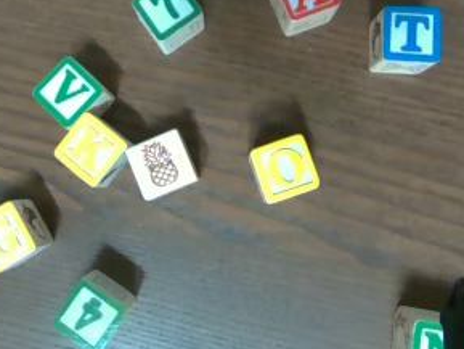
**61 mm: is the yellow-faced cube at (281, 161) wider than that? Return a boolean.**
False

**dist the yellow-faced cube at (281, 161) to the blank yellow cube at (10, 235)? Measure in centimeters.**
About 15.0 cm

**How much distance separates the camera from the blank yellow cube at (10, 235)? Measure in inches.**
About 11.0 in

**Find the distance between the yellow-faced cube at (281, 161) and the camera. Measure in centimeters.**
About 27.5 cm

